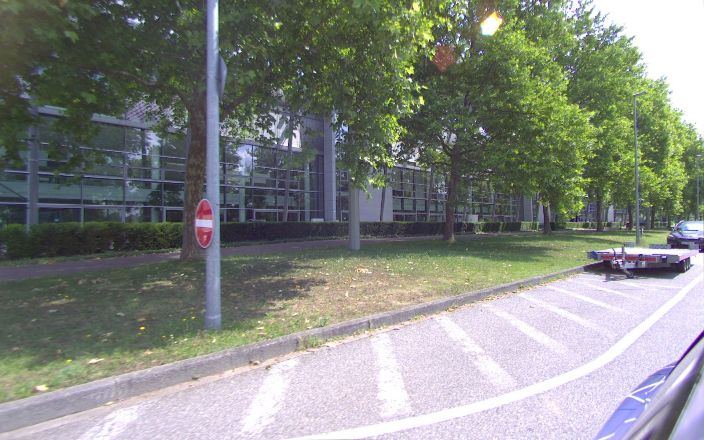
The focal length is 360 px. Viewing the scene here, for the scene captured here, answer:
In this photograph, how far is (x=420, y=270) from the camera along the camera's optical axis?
384 inches

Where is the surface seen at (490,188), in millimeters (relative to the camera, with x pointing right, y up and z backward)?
(5673, 1051, -14380)

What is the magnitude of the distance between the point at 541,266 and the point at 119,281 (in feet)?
37.2

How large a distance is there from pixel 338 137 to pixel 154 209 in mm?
26649

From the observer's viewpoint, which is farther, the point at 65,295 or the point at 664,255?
the point at 664,255

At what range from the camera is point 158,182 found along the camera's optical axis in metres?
28.9

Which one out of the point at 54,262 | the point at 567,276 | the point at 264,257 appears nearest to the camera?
the point at 567,276

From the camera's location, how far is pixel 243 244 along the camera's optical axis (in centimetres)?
1960

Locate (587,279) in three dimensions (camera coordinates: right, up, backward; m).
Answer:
(6.14, -1.57, -9.31)

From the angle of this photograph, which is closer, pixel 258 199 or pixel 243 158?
pixel 258 199

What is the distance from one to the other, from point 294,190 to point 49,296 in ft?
100

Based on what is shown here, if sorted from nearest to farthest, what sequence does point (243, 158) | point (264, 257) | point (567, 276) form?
point (567, 276) < point (264, 257) < point (243, 158)

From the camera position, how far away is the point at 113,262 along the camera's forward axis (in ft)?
44.7

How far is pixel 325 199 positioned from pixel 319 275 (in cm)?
3058

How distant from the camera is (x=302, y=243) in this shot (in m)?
20.3

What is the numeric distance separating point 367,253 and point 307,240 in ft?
31.3

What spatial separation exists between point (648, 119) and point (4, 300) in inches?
1740

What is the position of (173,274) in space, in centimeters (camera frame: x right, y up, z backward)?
(-437, -142, -917)

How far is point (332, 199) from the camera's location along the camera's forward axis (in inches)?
1514

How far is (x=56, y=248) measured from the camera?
15165mm

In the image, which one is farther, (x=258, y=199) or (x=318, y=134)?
(x=258, y=199)

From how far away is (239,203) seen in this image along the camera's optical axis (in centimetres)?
3561

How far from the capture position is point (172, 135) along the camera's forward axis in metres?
17.6
